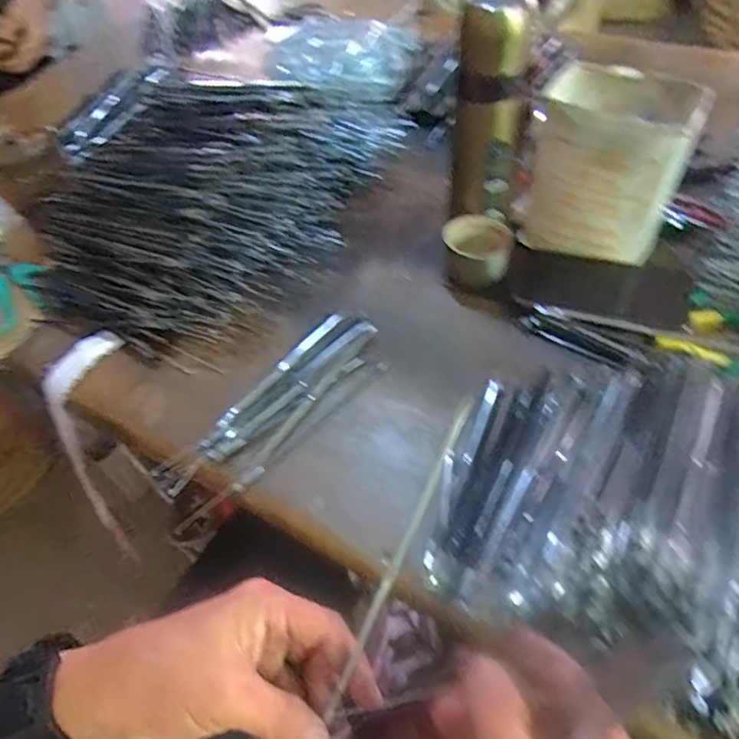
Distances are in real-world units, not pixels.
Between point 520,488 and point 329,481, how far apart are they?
0.491 ft

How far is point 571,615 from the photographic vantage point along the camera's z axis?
33.8cm

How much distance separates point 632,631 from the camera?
0.324 m

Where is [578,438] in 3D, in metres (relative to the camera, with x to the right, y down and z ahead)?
(0.153, 0.051, 0.417)

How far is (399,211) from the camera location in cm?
63.5

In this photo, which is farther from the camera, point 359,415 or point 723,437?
point 359,415

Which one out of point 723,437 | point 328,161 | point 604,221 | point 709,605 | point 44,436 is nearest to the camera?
point 709,605

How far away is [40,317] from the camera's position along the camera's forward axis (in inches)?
23.17

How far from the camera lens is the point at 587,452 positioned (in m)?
0.400

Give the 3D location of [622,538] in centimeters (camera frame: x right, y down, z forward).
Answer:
(14.8, 9.9, 33.4)

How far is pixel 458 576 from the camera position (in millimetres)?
387

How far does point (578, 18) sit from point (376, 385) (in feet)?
3.418

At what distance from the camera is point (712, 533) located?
0.336m

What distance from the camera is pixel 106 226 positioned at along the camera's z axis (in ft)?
1.876

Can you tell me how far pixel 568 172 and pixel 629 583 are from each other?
34.8 cm

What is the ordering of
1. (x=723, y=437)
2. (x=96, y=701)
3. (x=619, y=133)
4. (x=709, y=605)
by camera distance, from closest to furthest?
(x=96, y=701) → (x=709, y=605) → (x=723, y=437) → (x=619, y=133)

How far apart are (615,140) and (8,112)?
93.2 cm

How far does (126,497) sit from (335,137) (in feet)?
2.910

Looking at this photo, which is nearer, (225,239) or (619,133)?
(619,133)

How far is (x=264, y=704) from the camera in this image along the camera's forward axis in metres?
0.260

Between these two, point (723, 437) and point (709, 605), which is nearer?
point (709, 605)

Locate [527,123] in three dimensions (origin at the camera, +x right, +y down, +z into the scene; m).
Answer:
(0.143, -0.223, 0.516)

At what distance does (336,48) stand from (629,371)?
2.011 ft
